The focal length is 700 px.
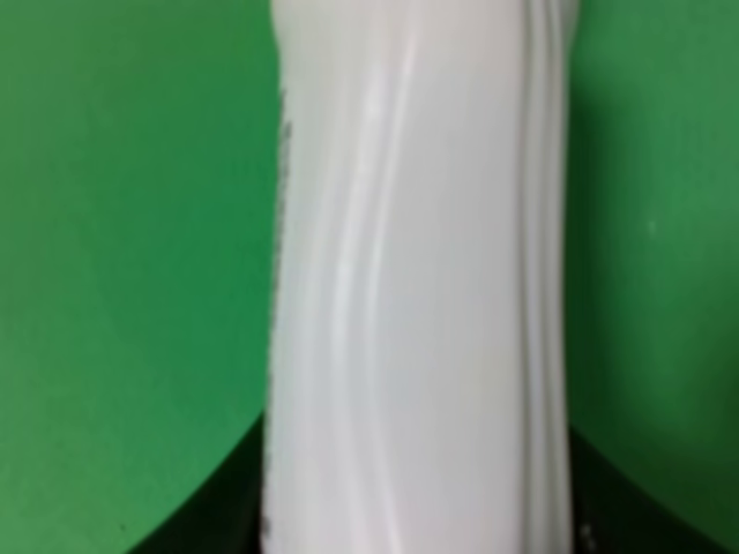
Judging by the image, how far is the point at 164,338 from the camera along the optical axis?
0.12m

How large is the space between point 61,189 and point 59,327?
0.02 metres

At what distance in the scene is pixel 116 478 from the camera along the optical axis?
115 millimetres

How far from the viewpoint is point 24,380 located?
0.12 m

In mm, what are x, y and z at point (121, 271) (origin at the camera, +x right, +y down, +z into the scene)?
(-42, 0, 121)

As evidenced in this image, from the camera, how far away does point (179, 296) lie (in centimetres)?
12.0

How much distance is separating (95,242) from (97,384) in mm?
24

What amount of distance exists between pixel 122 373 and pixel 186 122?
4.5cm

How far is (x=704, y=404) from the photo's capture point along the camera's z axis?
4.55 inches

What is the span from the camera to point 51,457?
116 millimetres

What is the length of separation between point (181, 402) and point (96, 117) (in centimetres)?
5.3

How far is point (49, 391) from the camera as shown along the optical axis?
4.65 inches

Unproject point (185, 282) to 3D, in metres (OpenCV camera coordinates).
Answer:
(-0.031, 0.002, 0.120)

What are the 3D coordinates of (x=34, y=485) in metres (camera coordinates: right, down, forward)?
(-0.054, 0.035, 0.115)

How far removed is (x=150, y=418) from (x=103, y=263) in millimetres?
28

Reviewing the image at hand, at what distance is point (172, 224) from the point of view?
122mm

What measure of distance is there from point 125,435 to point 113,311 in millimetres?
21

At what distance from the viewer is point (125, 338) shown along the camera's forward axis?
0.12 m
